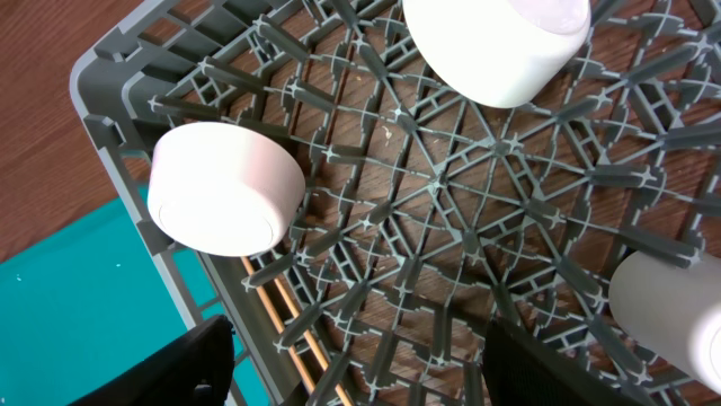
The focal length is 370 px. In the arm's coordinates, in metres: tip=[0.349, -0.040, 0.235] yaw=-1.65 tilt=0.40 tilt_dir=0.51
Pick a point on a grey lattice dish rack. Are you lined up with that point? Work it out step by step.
Grey lattice dish rack: at (426, 248)
Spot straight below the gripper: (419, 216)
Offset right in the image ≈ 0.007 m
Offset up in the image ≈ -0.028 m
Image right, in the arm's axes = (cos(yaw), sin(yaw)) = (cos(-1.65), sin(-1.65)) = (-0.079, -0.997)
Image up, in the arm's axes = (-sin(yaw), cos(yaw)) = (0.997, -0.079)
Move = offset right · image right + offset up · image up = 0.007 · (-0.079, -0.997) + (-0.028) · (0.997, -0.079) = (-0.028, -0.005) m
Target = tip + move = (0.349, -0.040) + (-0.028, -0.005) = (0.321, -0.045) m
Length of the move = √((-0.028)² + (-0.005)²) = 0.028 m
Lined up (within 0.02 m)? 0.028 ≥ 0.02, so no
